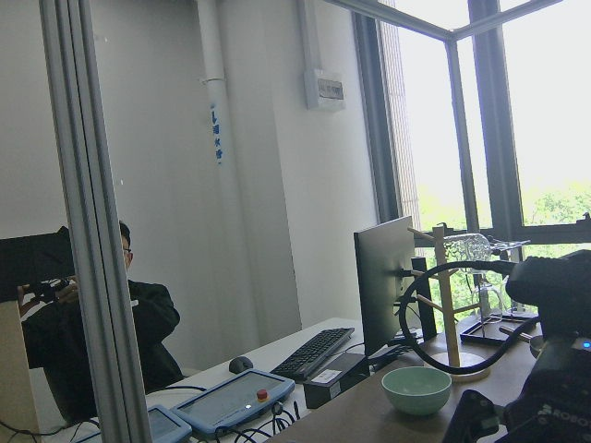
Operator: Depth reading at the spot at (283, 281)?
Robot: 8.5 ft
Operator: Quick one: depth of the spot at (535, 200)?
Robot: 8.3 ft
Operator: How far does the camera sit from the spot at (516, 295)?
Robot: 1.0 ft
